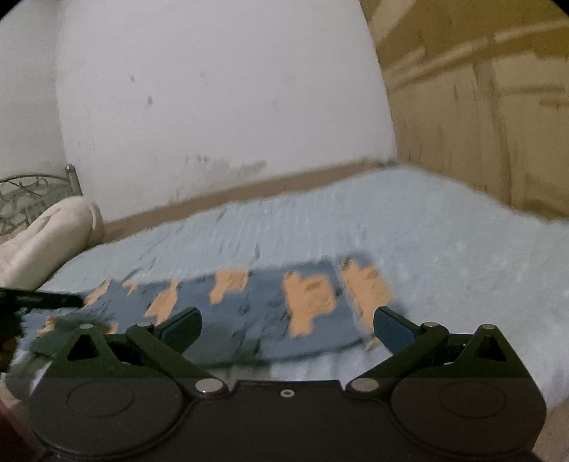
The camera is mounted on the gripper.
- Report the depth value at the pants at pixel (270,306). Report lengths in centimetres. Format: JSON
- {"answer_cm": 23.3}
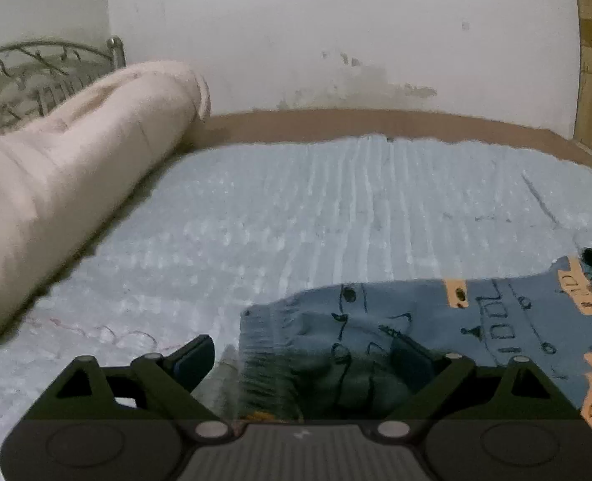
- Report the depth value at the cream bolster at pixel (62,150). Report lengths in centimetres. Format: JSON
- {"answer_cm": 28.4}
